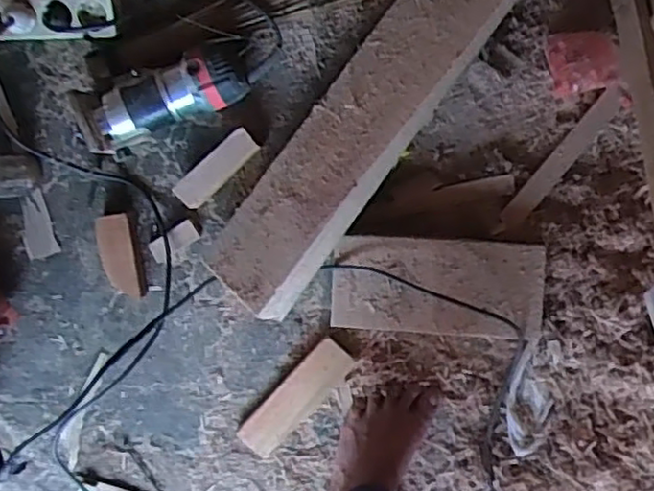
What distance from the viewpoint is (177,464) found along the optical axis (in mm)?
974

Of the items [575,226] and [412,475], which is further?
[412,475]

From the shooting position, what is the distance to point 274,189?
855 millimetres

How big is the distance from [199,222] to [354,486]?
413 mm

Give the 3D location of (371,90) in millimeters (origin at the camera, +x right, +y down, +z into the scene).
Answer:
(54, -186, 828)

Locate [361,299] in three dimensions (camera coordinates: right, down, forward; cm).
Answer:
(4.3, 6.9, 87.7)

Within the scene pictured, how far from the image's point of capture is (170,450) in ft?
3.197

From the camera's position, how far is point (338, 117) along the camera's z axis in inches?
32.98

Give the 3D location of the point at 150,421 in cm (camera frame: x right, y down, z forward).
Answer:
(-25.0, 24.8, 97.1)

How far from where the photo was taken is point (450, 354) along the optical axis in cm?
94.2

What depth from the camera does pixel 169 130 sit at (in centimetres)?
91.6

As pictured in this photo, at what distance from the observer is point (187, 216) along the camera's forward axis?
0.917m

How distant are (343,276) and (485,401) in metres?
0.264

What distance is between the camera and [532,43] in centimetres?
86.2

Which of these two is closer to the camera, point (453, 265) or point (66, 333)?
point (453, 265)

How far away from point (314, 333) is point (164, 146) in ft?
1.060

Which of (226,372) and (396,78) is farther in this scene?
(226,372)

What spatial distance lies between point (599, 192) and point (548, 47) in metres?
0.192

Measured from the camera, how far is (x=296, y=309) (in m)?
0.939

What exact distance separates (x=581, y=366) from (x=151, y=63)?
25.81 inches

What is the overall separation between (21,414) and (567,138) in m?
0.840
